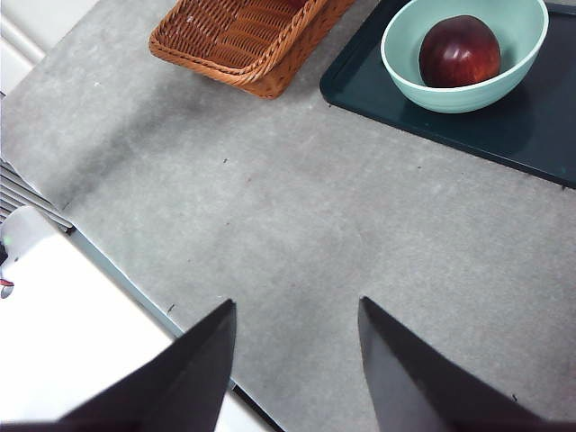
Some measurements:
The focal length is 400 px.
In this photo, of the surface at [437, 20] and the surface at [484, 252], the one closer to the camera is the surface at [484, 252].
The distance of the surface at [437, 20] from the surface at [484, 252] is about 21.0 cm.
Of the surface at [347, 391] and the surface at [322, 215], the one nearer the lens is the surface at [347, 391].
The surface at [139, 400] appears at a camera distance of 7.2 cm.
